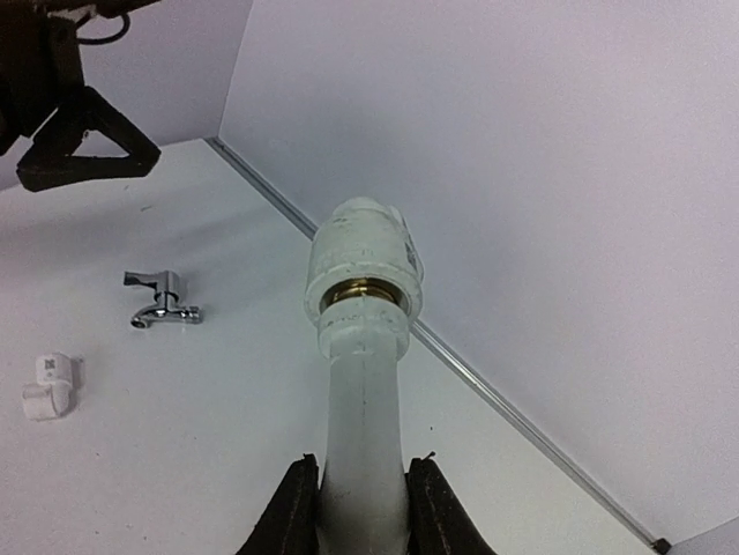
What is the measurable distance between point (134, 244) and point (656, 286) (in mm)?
644

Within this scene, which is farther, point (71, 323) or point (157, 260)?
point (157, 260)

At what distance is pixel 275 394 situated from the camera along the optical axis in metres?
0.406

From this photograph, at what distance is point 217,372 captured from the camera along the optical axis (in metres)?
0.395

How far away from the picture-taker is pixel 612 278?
1.317 ft

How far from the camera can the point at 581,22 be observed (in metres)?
0.321

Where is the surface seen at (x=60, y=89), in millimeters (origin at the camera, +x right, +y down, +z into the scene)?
(-165, -103, 158)

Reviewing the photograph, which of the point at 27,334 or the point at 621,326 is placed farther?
the point at 621,326

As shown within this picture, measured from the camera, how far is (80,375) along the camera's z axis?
324 millimetres

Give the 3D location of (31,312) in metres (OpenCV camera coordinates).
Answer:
(-0.368, 0.038, 0.338)

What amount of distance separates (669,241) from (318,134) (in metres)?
0.513

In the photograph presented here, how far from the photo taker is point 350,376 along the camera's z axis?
0.325 feet

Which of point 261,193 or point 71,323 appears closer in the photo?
point 71,323

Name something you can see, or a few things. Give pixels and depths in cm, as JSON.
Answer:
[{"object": "white plastic pipe fitting", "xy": [360, 348], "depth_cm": 10.5}]

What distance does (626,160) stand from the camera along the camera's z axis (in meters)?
0.349

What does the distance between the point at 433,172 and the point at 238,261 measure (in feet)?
0.934

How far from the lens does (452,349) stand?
1.888ft

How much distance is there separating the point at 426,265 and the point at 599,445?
0.374 metres
